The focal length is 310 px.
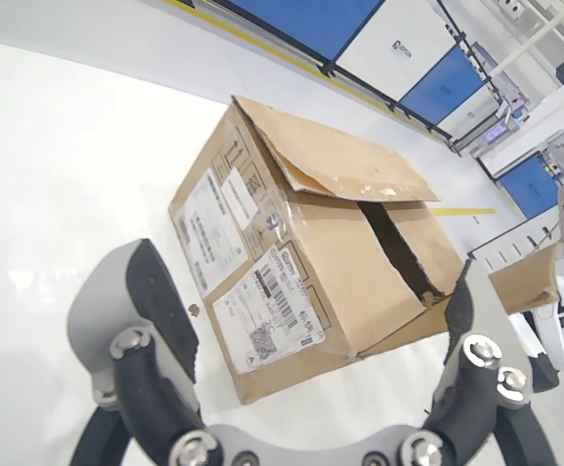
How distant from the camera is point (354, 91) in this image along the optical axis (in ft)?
11.151

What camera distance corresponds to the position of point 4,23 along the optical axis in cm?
119.5

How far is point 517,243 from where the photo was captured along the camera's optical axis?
8.552 ft

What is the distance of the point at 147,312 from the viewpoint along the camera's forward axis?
92mm

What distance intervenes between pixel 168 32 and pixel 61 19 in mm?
574

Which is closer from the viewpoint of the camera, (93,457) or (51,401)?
(93,457)

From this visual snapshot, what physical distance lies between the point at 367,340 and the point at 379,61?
143.43 inches

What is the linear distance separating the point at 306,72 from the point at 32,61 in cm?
274.0

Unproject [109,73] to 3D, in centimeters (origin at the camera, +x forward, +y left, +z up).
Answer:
(44.1, 23.4, 21.5)

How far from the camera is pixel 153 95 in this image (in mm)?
470

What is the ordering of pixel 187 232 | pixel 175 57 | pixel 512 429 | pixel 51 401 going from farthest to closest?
1. pixel 175 57
2. pixel 187 232
3. pixel 51 401
4. pixel 512 429

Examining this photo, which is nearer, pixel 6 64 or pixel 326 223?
pixel 326 223

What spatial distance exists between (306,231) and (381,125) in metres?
3.495

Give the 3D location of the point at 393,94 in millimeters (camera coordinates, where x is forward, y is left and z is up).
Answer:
(3752, -1356, 1700)

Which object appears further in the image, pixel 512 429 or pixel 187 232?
pixel 187 232

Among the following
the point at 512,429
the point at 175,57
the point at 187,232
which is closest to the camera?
the point at 512,429

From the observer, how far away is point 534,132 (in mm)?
4681

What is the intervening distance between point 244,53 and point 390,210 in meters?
2.289

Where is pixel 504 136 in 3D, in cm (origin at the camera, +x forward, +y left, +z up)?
(506.7, -384.8, 169.8)

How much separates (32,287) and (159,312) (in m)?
0.231

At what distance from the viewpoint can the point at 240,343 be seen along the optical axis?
0.290 m

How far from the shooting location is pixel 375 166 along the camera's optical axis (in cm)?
35.2

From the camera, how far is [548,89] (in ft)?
15.077
